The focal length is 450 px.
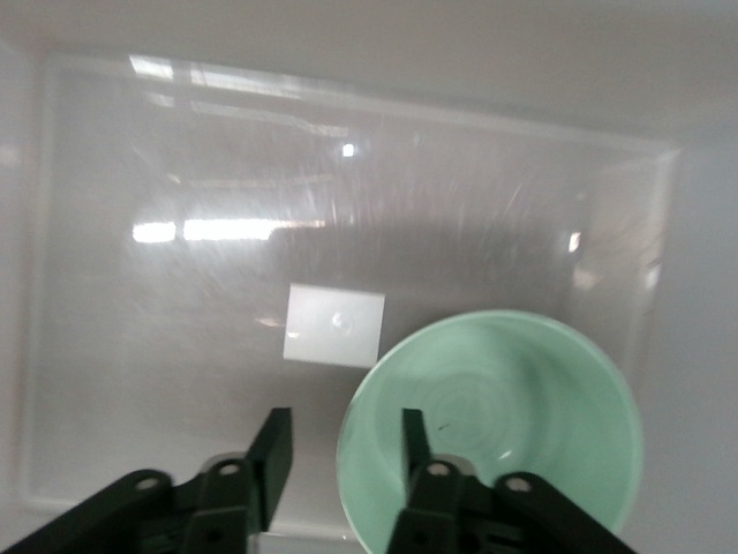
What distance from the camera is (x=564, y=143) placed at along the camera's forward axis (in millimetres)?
210

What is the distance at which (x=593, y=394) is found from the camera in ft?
0.62

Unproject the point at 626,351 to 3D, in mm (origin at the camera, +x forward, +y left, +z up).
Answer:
(222, -127, -35)

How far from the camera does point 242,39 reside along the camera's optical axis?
6.73 inches

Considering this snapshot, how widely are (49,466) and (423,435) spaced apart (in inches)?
7.56

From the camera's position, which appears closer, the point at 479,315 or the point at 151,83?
the point at 479,315

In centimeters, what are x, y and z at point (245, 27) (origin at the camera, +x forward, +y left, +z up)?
(16.0, 4.6, 9.2)

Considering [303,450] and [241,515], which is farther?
[303,450]

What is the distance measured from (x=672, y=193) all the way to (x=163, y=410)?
0.27m

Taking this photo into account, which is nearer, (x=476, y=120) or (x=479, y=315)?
(x=479, y=315)

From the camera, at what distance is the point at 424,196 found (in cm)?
21.0

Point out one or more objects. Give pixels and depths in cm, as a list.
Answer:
- bowl (519, 427): 22.3 cm
- box floor (174, 323): 21.0 cm
- white label (334, 326): 21.4 cm

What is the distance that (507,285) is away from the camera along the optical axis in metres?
0.22

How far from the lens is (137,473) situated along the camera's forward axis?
0.360 ft

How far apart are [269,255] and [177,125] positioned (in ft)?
0.24

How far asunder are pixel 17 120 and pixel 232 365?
14.0cm

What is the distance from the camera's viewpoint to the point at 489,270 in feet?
0.70

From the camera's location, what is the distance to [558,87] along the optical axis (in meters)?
0.18
